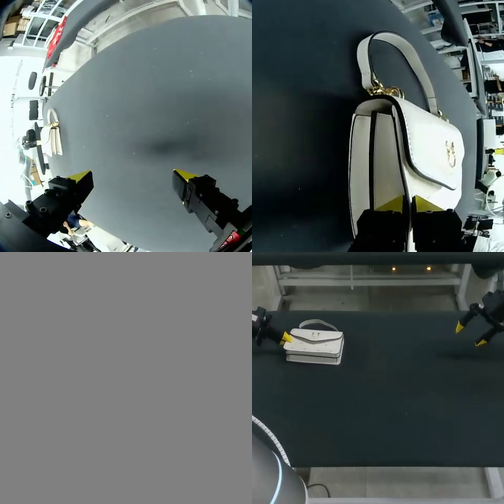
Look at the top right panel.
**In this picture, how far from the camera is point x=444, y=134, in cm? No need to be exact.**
It's 16 centimetres away.

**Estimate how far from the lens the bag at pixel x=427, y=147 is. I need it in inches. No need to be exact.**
5 inches from the camera.

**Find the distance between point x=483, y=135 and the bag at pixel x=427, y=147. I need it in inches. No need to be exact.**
Estimated: 72 inches.

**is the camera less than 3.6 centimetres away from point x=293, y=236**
no

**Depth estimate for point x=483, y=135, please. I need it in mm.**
It's about 1509 millimetres away.

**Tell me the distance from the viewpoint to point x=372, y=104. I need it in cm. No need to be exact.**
Estimated at 13 centimetres.

